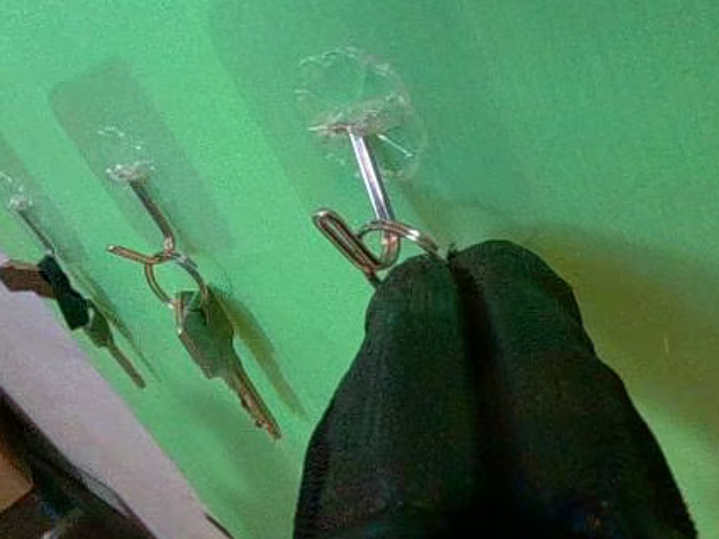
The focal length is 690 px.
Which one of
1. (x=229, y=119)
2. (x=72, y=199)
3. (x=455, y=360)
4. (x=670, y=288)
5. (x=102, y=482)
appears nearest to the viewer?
(x=455, y=360)

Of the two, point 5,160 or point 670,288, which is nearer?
point 670,288

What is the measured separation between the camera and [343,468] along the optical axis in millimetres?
65

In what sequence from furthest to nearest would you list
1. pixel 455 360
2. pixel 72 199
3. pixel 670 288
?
pixel 72 199 → pixel 670 288 → pixel 455 360

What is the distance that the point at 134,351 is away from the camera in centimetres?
31.1

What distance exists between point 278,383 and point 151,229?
6.0 centimetres

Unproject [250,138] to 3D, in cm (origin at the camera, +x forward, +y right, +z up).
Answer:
(13.1, -2.1, 2.5)

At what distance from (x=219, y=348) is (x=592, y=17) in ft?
0.466

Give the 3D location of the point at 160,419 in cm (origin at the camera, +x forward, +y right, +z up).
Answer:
(37.8, -10.5, -7.8)

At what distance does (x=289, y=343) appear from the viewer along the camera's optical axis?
18.7 cm

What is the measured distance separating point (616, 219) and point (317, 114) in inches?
2.01

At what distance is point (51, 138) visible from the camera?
0.195 metres

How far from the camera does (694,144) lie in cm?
7.7

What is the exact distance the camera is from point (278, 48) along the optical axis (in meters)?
0.109

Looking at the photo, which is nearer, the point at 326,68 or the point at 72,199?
the point at 326,68

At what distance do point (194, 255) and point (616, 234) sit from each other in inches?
4.85

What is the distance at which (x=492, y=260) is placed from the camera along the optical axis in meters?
0.090

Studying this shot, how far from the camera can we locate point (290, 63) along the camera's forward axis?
0.110 meters

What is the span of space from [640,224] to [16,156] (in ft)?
0.691

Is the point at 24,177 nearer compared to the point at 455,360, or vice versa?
the point at 455,360

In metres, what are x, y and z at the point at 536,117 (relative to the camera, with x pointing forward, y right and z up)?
(0.088, 0.023, 0.020)

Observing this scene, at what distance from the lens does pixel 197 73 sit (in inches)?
5.03

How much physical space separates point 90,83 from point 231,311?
7.2 centimetres
